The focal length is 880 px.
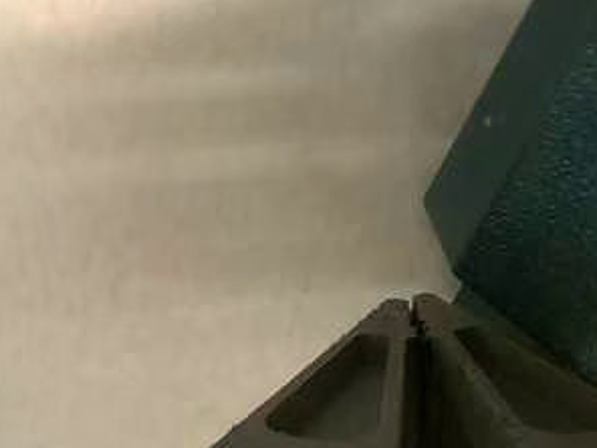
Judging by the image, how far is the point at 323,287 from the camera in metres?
0.191

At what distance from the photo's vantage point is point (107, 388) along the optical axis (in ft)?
0.650

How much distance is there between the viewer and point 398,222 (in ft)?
0.608

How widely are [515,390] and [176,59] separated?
0.097 meters

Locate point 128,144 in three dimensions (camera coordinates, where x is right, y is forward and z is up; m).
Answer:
(-0.033, 0.174, 0.016)

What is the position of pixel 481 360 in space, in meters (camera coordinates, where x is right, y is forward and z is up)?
(0.023, 0.109, -0.017)

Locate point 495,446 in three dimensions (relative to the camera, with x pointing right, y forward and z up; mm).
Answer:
(21, 91, -23)

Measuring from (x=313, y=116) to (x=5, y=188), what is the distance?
6.3 centimetres

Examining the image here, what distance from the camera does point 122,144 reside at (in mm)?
174

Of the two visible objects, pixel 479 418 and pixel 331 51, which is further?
pixel 331 51

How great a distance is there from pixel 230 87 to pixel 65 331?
0.213 feet

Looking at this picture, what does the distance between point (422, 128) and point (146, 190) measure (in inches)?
2.26

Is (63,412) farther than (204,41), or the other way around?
(63,412)

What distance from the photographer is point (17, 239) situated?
0.182 metres

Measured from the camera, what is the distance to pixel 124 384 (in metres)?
0.198

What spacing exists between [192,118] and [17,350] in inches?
2.55

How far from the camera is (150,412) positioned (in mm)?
202

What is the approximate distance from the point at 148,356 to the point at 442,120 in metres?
0.082

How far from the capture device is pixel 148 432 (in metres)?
0.204

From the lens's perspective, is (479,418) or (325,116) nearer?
(479,418)

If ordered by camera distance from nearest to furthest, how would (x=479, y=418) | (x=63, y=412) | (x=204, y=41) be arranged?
1. (x=479, y=418)
2. (x=204, y=41)
3. (x=63, y=412)

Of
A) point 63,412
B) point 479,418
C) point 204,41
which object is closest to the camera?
point 479,418

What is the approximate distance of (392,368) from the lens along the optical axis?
4.20 inches
